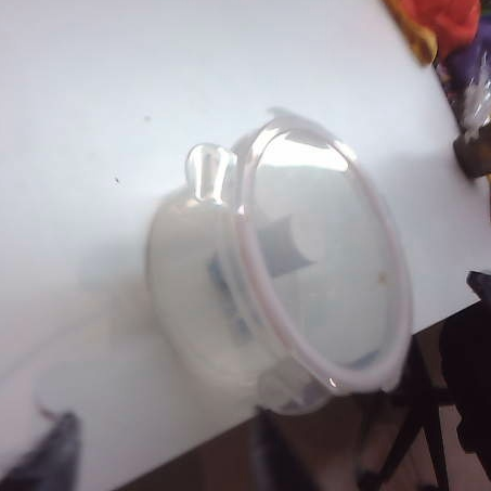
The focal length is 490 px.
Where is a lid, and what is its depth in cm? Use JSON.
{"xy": [321, 257], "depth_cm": 28.9}
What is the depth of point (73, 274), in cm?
25.2
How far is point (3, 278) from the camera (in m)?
0.227
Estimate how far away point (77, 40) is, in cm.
30.5
